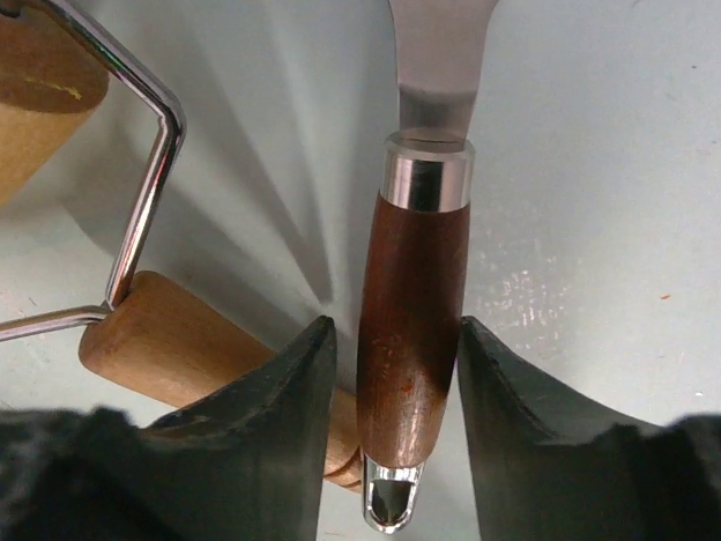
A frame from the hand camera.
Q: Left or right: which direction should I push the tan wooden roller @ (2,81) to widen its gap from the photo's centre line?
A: left
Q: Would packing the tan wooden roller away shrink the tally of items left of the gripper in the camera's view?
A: yes
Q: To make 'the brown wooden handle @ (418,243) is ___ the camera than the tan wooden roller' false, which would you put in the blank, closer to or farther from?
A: closer to
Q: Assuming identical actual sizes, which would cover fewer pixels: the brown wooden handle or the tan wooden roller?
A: the brown wooden handle
